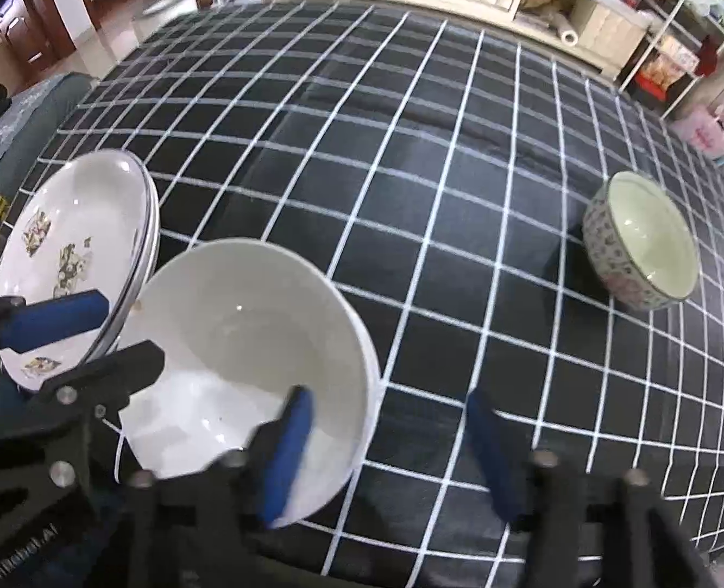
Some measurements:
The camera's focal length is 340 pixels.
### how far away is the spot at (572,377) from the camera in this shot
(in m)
Estimated at 0.191 meters.

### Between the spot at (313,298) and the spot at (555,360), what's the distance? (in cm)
I'd say 17.0 centimeters.

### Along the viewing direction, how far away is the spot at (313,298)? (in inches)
Roughly 5.1 inches from the viewpoint.

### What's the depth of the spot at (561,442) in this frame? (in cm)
The camera is 17.6 centimeters from the spot at (561,442).

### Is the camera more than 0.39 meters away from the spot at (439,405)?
no

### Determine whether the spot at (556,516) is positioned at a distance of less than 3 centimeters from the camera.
no

